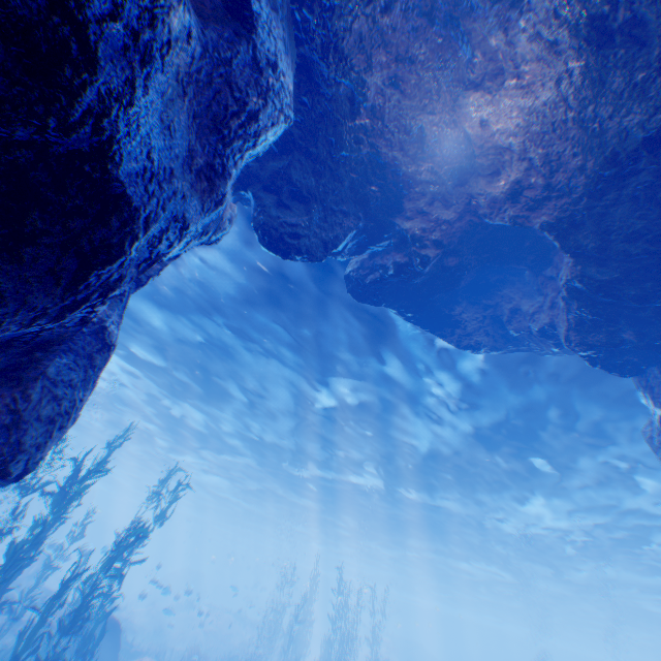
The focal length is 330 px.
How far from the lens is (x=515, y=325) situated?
334 inches

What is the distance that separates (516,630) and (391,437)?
224 ft

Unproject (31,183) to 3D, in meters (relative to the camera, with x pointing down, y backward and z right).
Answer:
(-0.86, -1.94, -1.76)

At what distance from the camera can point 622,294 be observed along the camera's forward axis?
219 inches

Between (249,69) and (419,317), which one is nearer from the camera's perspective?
(249,69)

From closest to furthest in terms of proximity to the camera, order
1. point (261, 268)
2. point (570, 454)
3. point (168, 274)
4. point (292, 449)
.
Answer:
1. point (261, 268)
2. point (168, 274)
3. point (570, 454)
4. point (292, 449)

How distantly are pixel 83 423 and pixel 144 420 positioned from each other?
10549 mm

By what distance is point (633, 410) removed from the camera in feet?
37.9

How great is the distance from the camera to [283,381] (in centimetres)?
1625

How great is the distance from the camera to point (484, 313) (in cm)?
911

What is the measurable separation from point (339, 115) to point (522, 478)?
19.1m

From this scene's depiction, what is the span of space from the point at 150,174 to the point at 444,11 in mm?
4679

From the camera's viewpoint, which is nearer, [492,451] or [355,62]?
[355,62]

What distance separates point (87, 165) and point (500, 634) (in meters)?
98.9

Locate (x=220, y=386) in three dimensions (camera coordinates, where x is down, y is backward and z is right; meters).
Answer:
(3.14, -18.42, -6.13)

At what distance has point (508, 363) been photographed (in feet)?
37.5

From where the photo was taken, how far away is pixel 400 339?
471 inches

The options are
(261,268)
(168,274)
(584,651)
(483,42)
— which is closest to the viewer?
(483,42)

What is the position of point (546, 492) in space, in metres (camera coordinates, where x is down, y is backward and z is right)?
(8.61, -17.61, 11.53)

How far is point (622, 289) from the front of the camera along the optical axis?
553 centimetres

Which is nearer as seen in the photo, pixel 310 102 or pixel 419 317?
pixel 310 102

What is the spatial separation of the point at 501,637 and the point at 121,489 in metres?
84.2

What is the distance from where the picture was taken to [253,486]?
32.5 metres
